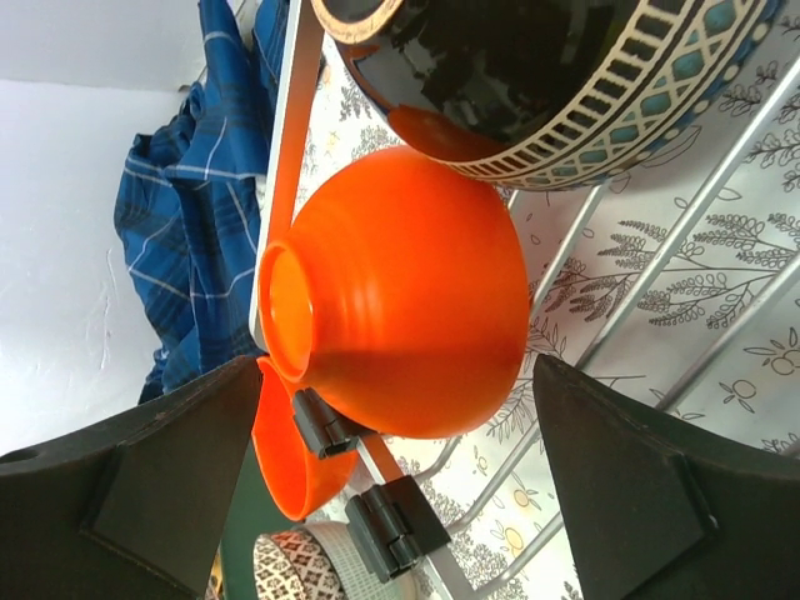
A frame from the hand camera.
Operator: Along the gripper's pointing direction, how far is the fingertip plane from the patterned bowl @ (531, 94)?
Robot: Around 0.009 meters to go.
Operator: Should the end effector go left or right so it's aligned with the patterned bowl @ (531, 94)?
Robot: Right for the patterned bowl @ (531, 94).
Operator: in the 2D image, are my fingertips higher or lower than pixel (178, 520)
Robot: The fingertips are higher in the 2D image.
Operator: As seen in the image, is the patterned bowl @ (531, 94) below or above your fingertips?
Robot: In the image, the patterned bowl @ (531, 94) is above the fingertips.
